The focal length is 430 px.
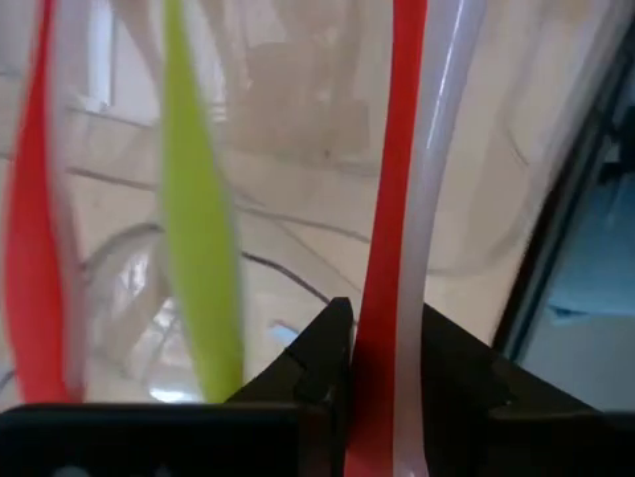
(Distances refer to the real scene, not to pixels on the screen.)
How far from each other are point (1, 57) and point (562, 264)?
0.34 m

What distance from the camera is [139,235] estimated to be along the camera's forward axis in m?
0.24

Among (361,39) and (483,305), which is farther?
(483,305)

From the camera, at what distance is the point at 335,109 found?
23.4 centimetres

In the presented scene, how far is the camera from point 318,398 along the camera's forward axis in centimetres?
6.0

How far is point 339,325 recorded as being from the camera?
0.289 feet

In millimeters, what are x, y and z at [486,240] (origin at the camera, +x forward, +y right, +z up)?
(274, 108, -1)

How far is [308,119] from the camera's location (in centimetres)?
23.4

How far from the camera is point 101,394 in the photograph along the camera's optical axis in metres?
0.27

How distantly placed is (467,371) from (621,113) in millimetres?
249

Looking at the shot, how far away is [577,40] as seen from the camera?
0.24 metres

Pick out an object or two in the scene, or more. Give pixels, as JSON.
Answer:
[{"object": "red brush", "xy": [398, 159]}]

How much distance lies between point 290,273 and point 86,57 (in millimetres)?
157

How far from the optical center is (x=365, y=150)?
244mm

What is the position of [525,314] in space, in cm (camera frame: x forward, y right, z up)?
(29.6, 14.6, -5.3)

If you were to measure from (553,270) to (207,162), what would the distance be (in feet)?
0.77
